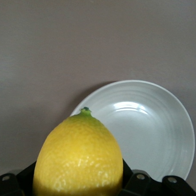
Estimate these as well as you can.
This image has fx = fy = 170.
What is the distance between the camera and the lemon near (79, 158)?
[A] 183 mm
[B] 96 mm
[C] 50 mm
B

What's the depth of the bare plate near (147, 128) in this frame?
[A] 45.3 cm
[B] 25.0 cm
B

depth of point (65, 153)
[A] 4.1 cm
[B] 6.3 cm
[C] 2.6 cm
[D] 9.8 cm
D

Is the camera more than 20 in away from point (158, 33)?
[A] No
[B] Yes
A

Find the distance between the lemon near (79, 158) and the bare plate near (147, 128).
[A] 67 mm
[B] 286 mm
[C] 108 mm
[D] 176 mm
D

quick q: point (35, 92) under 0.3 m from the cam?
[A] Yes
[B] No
A

